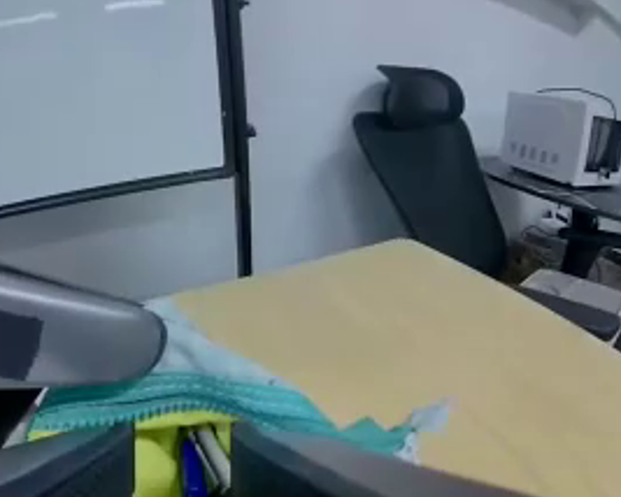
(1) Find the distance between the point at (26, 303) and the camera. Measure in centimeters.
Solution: 7 cm.
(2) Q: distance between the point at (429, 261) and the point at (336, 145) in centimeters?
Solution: 59 cm.
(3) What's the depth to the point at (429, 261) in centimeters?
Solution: 51 cm.
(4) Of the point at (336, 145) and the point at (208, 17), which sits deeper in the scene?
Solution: The point at (336, 145).
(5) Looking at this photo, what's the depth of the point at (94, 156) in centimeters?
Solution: 42 cm.
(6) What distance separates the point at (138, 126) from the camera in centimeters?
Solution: 45 cm.
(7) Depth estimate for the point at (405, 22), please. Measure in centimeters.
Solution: 100 cm.
